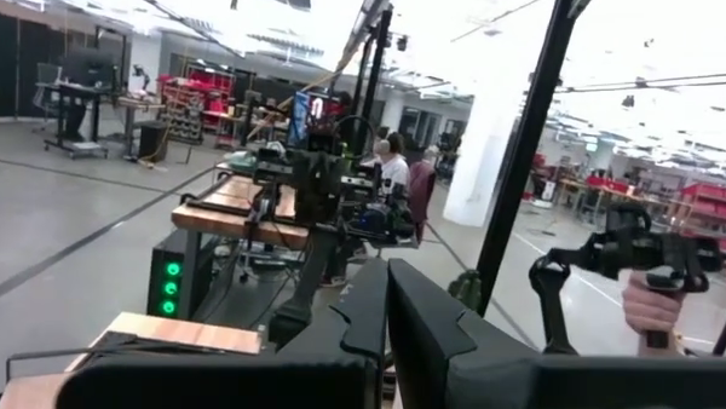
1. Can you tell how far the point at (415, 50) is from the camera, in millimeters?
5103 mm
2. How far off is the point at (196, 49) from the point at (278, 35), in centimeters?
119.3 cm
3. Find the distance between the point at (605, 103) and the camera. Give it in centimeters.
475.8 cm
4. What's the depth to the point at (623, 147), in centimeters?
492.8 cm
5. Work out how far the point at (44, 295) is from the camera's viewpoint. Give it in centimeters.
245.4 cm
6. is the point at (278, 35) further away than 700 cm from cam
Nope
